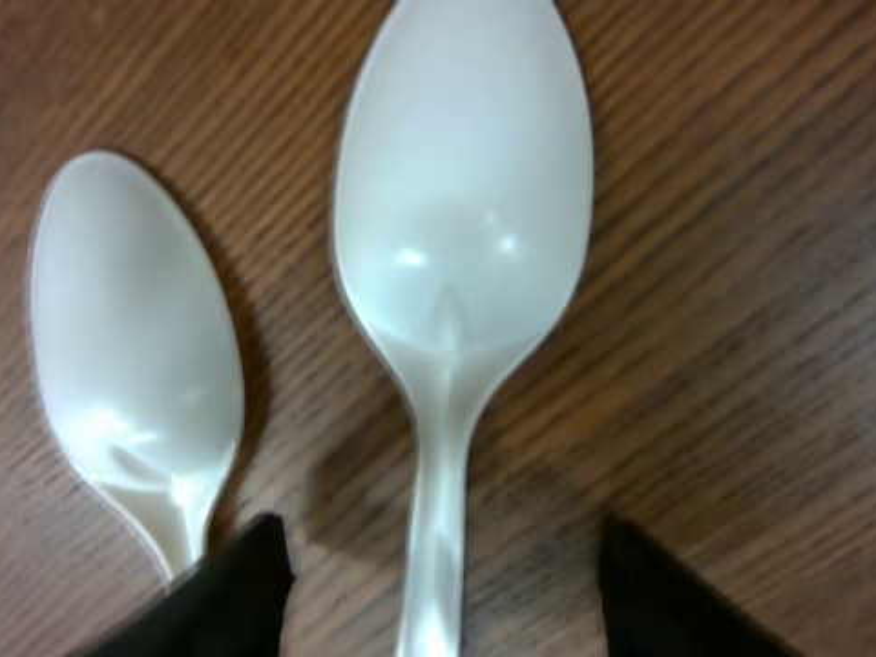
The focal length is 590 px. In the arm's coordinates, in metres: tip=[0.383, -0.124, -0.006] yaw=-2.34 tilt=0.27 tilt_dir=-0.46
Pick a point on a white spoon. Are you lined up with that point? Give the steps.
White spoon: pixel (139, 365)
Spot straight below the gripper: (444, 533)
Gap right in the picture: about -0.051 m
Gap up in the picture: about 0.027 m
Picture right, in the arm's axes = (cos(yaw), sin(yaw)) = (cos(-2.34), sin(-2.34)) = (-0.696, -0.718)
Picture up, in the arm's axes = (-sin(yaw), cos(yaw)) = (0.718, -0.696)
Move = gap right * picture right + gap up * picture up = -0.051 * (-0.696, -0.718) + 0.027 * (0.718, -0.696) = (0.055, 0.018) m
New position = tip + move = (0.383, -0.124) + (0.055, 0.018) = (0.438, -0.106) m
Distance to move = sqrt(0.055^2 + 0.018^2) = 0.058 m
Lined up (within 0.02 m)? 0.058 >= 0.02, so no
